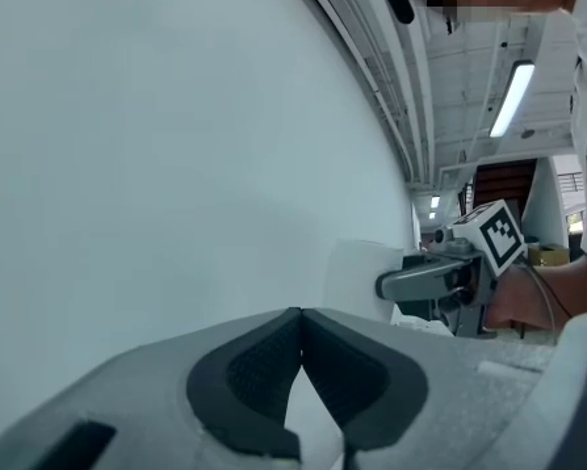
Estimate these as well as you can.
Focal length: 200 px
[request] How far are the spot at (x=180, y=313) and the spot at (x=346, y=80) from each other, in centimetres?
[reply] 135.2 cm
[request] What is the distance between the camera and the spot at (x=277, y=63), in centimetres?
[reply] 46.9 cm
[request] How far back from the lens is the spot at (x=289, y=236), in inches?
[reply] 19.9 in
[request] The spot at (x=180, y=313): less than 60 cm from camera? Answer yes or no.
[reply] Yes
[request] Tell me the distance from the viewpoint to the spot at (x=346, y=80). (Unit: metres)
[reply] 0.968 m
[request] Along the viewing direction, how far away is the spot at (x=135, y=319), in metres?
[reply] 0.225 m
